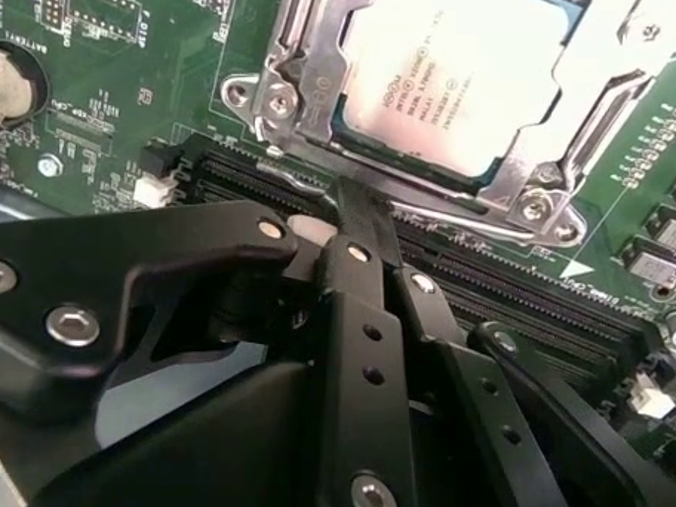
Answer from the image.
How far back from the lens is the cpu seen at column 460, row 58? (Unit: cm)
About 13.2 cm.
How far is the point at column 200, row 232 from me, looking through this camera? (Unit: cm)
Close to 10.2 cm.
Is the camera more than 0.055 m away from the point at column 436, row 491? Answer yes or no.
Yes
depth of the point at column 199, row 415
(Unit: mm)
74 mm, roughly.
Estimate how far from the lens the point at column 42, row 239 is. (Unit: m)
I'd estimate 0.081 m.
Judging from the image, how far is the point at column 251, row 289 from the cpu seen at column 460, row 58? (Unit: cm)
About 7.0 cm, straight-line.
